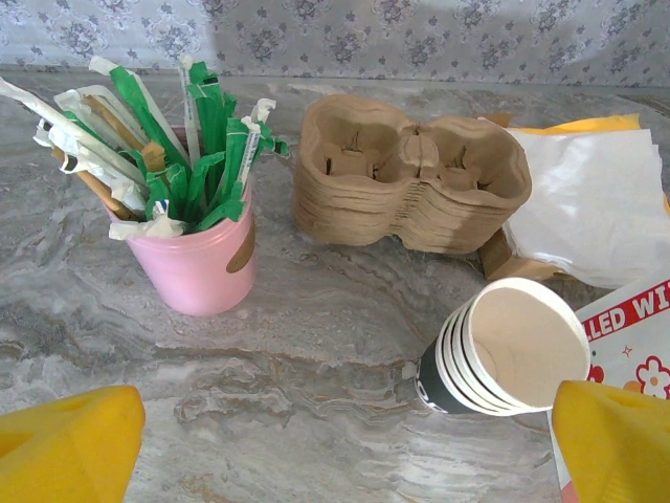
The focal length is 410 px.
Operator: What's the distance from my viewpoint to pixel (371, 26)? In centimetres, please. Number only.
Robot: 55.9
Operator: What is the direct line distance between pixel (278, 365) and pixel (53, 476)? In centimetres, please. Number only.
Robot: 34.0
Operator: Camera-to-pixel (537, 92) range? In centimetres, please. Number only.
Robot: 65.1
